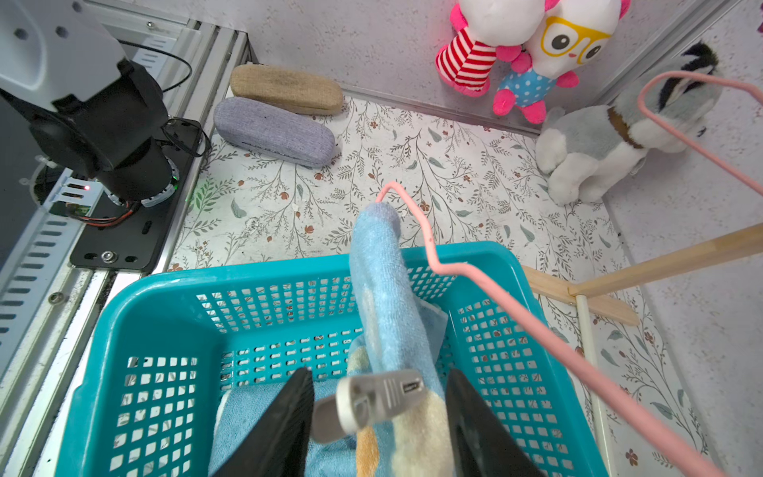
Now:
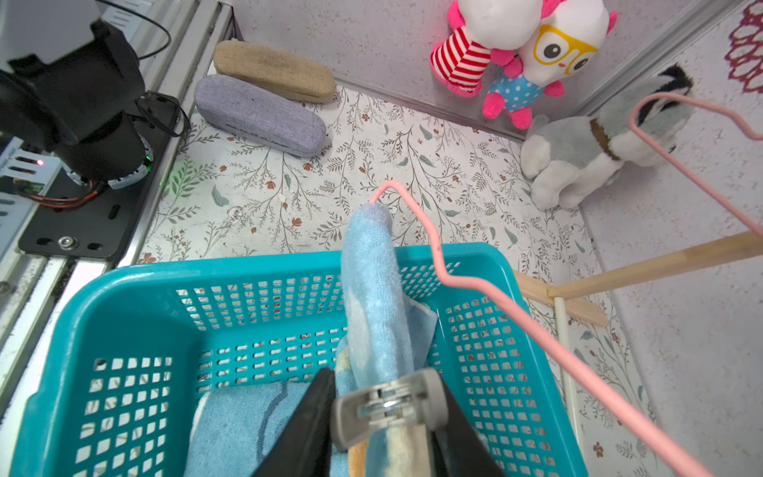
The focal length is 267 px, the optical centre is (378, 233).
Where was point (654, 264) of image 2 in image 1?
[681, 256]
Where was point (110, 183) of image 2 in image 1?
[143, 202]
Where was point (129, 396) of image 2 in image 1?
[159, 391]
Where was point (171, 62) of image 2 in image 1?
[194, 89]
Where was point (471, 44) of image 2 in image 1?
[475, 44]
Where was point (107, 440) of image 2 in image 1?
[141, 430]
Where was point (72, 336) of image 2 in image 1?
[110, 336]
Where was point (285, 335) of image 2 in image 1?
[300, 337]
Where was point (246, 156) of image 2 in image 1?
[261, 169]
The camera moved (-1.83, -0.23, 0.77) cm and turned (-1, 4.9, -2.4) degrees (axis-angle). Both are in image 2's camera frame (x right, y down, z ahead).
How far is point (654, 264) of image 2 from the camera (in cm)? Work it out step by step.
Match in image 1: (681, 256)
Lens distortion: small
With the camera's turn undone = (681, 256) rotated by (1, -4.9, 2.4) degrees = (632, 261)
Shift in x = 632 - 654 = -22 px
Pixels from centre = 632 - 378 = 254 px
Depth = (focal length * move right - pixels from centre * move ahead) / shift = (267 * (-1.83) - 254 * 0.77) / (-22) = (-488.61 - 195.58) / (-22) = -684.19 / (-22) = 31.1 cm
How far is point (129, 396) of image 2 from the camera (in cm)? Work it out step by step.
Match in image 1: (159, 391)
Lens distortion: small, but non-square pixels can throw off triangulation
Estimated depth ≈ 18.2 cm
